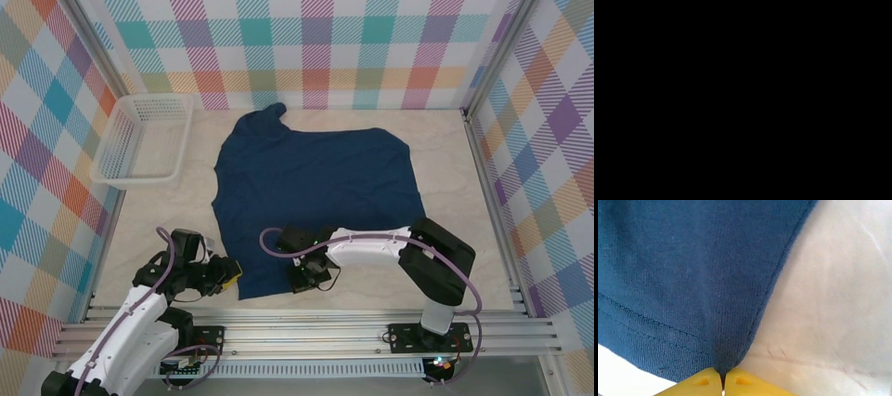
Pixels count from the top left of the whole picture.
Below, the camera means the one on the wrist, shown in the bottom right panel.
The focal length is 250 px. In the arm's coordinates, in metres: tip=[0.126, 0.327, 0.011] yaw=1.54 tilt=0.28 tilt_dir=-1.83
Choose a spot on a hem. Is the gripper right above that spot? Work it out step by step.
Hem: at (660, 341)
Spot straight below the gripper: (724, 379)
Offset right in the image ≈ -0.024 m
Offset up in the image ≈ 0.013 m
Image right, in the arm's axes = (cos(yaw), sin(yaw)) = (cos(1.54), sin(1.54)) = (0.031, 1.000)
Image up, in the arm's axes = (-sin(yaw), cos(yaw)) = (-1.000, 0.031)
Move = offset right × image right + offset up × image up = -0.024 × (0.031, 1.000) + 0.013 × (-1.000, 0.031) = (-0.014, -0.024) m
Goal = tip + move = (0.126, 0.327) + (-0.014, -0.024) = (0.112, 0.303) m
Distance to move = √((-0.014)² + (-0.024)²) = 0.028 m
Lined up (within 0.02 m)? 0.028 ≥ 0.02, so no
